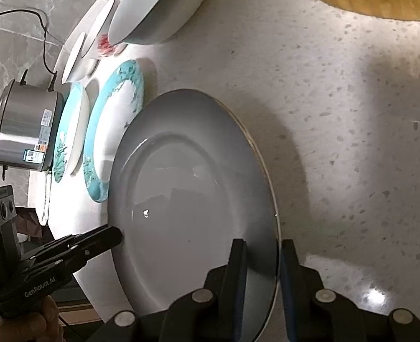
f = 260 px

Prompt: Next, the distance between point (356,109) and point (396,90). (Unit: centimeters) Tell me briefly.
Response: The distance from point (356,109) to point (396,90) is 2.6 centimetres.

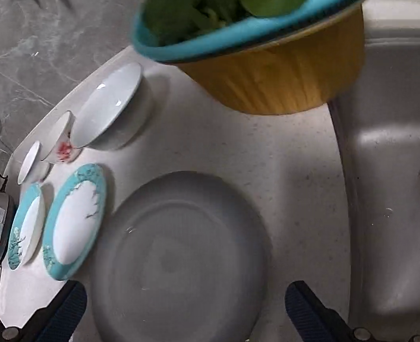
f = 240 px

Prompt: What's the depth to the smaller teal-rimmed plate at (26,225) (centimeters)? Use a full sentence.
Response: The estimated depth of the smaller teal-rimmed plate at (26,225) from the camera is 43.4 centimetres.

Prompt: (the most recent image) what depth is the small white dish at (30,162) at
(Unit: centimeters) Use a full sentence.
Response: Measured from the camera, the small white dish at (30,162) is 45.2 centimetres away.

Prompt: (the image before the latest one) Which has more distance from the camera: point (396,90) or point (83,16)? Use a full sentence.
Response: Between point (83,16) and point (396,90), the object deeper in the scene is point (83,16).

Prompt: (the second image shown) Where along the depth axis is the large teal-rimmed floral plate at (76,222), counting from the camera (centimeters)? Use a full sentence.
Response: Looking through the camera, the large teal-rimmed floral plate at (76,222) is about 31.7 centimetres away.

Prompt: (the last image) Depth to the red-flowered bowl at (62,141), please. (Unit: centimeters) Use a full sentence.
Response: The estimated depth of the red-flowered bowl at (62,141) from the camera is 36.2 centimetres.

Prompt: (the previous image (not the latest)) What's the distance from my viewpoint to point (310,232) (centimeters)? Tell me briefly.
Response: Measured from the camera, point (310,232) is 12.8 centimetres away.

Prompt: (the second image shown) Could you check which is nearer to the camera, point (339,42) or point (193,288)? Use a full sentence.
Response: Looking at point (339,42) and point (193,288), the camera sits closer to point (339,42).

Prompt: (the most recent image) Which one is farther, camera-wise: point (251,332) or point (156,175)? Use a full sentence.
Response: Of point (251,332) and point (156,175), the more remote from the camera is point (156,175).

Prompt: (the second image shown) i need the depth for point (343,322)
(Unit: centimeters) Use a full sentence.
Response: From where the picture was taken, point (343,322) is about 6.7 centimetres away.

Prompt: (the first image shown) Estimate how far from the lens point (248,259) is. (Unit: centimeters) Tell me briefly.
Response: Point (248,259) appears at a camera distance of 13.0 centimetres.

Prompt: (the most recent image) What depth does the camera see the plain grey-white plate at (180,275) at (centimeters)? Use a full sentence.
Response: Seen from the camera, the plain grey-white plate at (180,275) lies at a depth of 19.4 centimetres.

